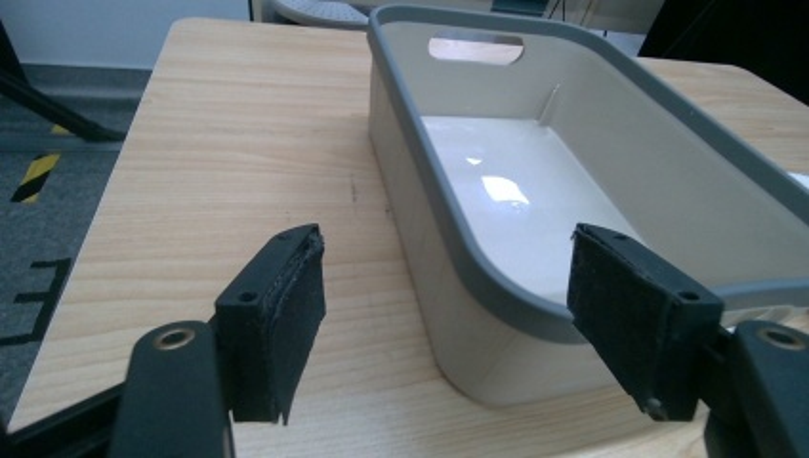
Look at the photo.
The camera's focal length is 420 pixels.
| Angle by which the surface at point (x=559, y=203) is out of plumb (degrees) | 89 |
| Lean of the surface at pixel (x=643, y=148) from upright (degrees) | 3 |
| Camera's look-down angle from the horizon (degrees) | 44 |
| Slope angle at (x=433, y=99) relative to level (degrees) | 85 |
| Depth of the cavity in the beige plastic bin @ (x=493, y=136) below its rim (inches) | 3 |
